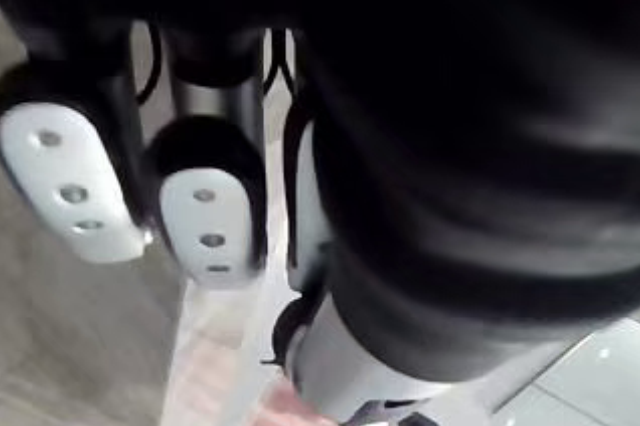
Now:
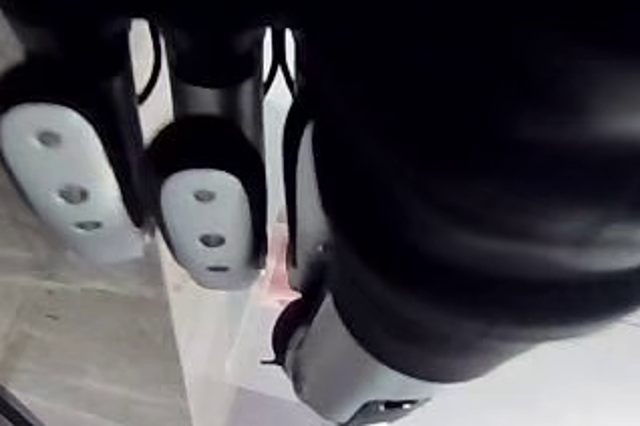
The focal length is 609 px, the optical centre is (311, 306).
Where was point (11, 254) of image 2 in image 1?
[22, 383]
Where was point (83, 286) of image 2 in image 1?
out of view
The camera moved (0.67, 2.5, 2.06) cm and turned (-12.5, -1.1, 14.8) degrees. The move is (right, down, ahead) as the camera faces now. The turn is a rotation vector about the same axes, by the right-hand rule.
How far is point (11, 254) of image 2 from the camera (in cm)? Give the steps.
In image 1: (22, 383)
Lens distortion: small
With the camera's turn undone = (22, 383) rotated by (12.5, 1.1, -14.8) degrees = (52, 319)
Shift in y = 319 - 254 = 65 px
Pixels from centre = 319 - 306 = 13 px
Depth = (focal length * move down - pixels from centre * move ahead) / shift = (609 * 2.5 - 13 * 2.06) / 65 = (1522.5 - 26.78) / 65 = 1495.72 / 65 = 23.0 cm
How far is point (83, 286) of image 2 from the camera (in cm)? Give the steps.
In image 1: out of view, so can't triangulate
Depth by eye: about 24.0 cm
